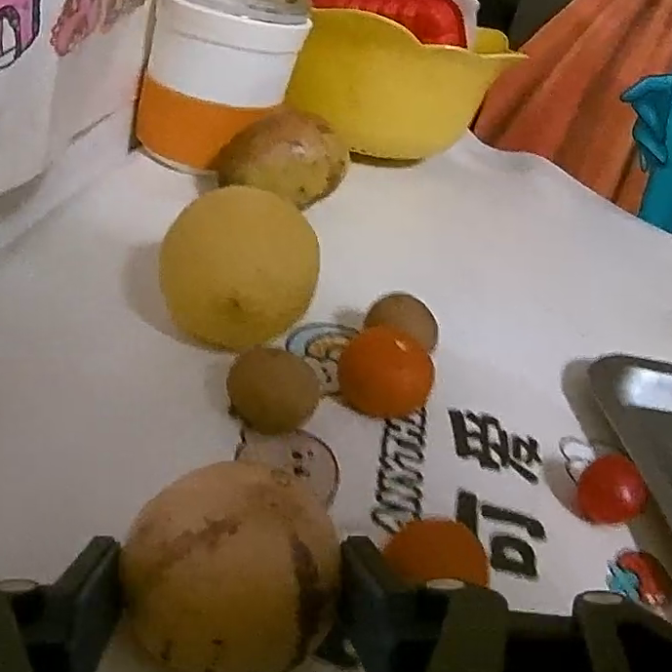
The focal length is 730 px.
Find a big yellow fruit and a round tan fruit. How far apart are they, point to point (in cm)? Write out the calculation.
Big yellow fruit: pixel (241, 256), depth ≈ 22.9 cm
Round tan fruit: pixel (230, 559), depth ≈ 12.9 cm
Difference across the image ≈ 7.3 cm
Depth difference = 22.9 − 12.9 = 10.0 cm
Total distance = √(difference across the image² + depth difference²) = √(7.3² + 10.0²) = 12.4 cm
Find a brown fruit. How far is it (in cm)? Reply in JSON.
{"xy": [398, 313], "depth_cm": 26.3}
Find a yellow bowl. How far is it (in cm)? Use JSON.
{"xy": [398, 97], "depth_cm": 40.4}
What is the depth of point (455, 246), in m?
0.39
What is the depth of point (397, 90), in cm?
39.9
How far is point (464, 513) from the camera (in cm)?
21.7
